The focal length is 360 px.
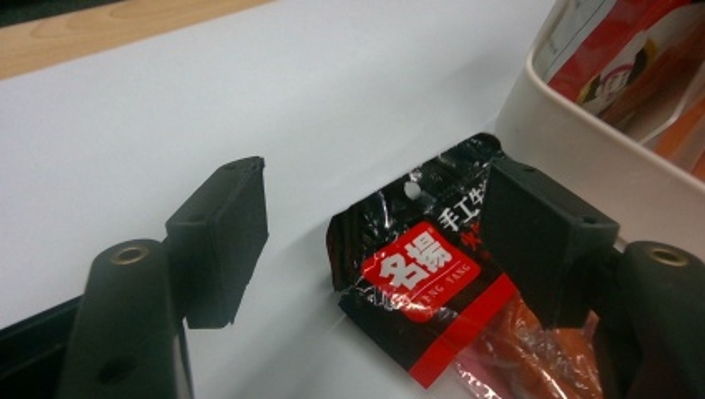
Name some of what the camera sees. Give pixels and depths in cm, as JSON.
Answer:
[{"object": "packet", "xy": [416, 288], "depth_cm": 13.3}]

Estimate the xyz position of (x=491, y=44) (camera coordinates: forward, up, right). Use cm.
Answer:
(28.6, 12.4, 11.1)

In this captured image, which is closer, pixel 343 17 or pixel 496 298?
pixel 496 298

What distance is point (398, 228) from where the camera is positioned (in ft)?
0.50

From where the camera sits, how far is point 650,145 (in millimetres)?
166

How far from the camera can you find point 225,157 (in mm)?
171

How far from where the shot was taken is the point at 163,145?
16.9 centimetres

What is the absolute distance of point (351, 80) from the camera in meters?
0.22

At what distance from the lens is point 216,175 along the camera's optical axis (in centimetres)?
9.5

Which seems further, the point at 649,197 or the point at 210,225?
the point at 649,197

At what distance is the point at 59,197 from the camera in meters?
0.14

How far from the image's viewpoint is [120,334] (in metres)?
0.05

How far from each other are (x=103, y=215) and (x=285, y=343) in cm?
8.9

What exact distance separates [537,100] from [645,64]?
0.160 ft

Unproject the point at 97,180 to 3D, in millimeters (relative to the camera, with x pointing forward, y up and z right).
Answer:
(151, 8, -108)

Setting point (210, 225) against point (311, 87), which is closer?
point (210, 225)

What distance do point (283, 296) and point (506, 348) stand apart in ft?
0.27

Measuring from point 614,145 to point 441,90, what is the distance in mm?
109
